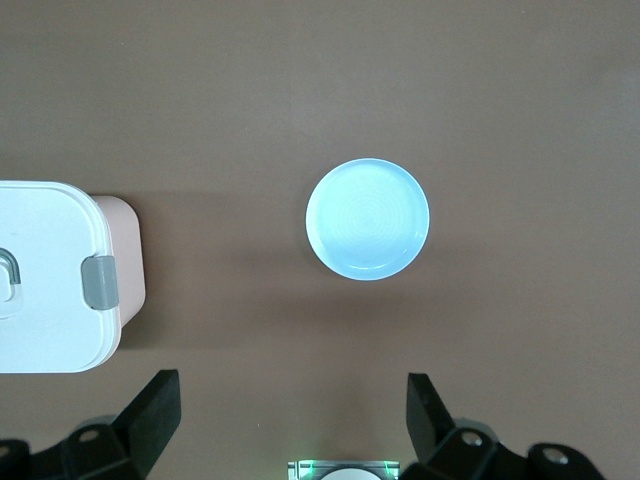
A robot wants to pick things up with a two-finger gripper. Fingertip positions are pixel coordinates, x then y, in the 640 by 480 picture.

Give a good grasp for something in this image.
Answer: [[319, 175], [354, 216]]

